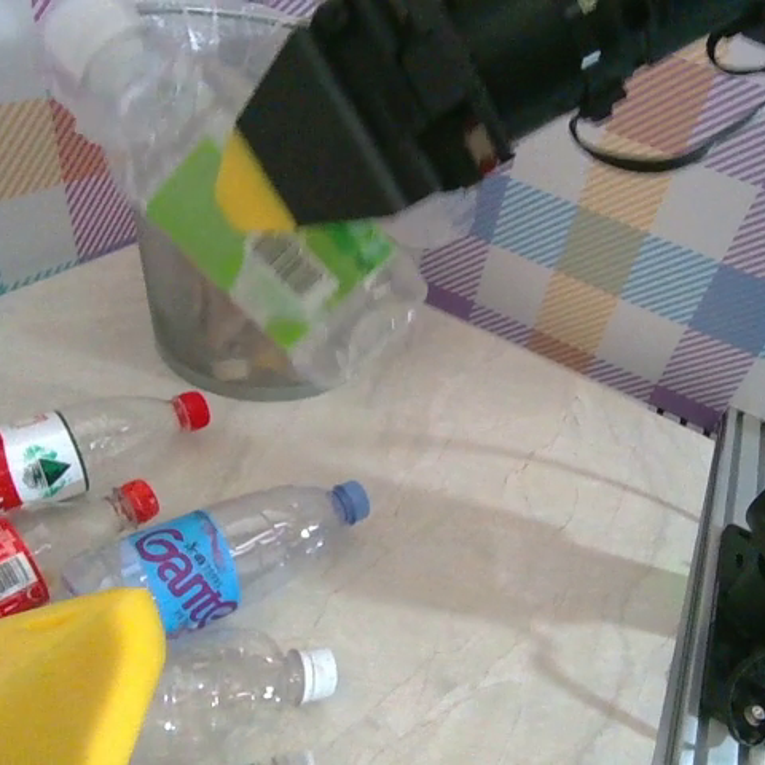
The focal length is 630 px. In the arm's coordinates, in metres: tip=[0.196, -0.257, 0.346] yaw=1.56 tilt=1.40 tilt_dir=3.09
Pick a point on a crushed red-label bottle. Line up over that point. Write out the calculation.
Crushed red-label bottle: pixel (5, 577)
Spot straight below the gripper: below the image
Offset right in the image: about -0.211 m
Offset up in the image: about 0.168 m
Image right, in the arm's axes = (cos(yaw), sin(yaw)) = (cos(1.56), sin(1.56)) = (0.011, 1.000)
Image up, in the arm's axes = (-sin(yaw), cos(yaw)) = (-1.000, 0.011)
Move = offset right * image right + offset up * image up = -0.211 * (0.011, 1.000) + 0.168 * (-1.000, 0.011) = (-0.170, -0.209) m
Goal = tip + move = (0.196, -0.257) + (-0.170, -0.209) = (0.026, -0.466) m
Length of the move = sqrt((-0.170)^2 + (-0.209)^2) = 0.269 m
Lined up before the move (within 0.02 m)? 0.269 >= 0.02, so no
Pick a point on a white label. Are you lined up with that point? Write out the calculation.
White label: pixel (43, 461)
Spot straight below the gripper: below the image
Offset right in the image: about -0.234 m
Offset up in the image: about 0.253 m
Image right, in the arm's axes = (cos(yaw), sin(yaw)) = (cos(1.56), sin(1.56)) = (0.011, 1.000)
Image up, in the arm's axes = (-sin(yaw), cos(yaw)) = (-1.000, 0.011)
Move = offset right * image right + offset up * image up = -0.234 * (0.011, 1.000) + 0.253 * (-1.000, 0.011) = (-0.256, -0.231) m
Goal = tip + move = (0.196, -0.257) + (-0.256, -0.231) = (-0.060, -0.488) m
Length of the move = sqrt((-0.256)^2 + (-0.231)^2) = 0.345 m
Lined up (within 0.02 m)? 0.345 >= 0.02, so no
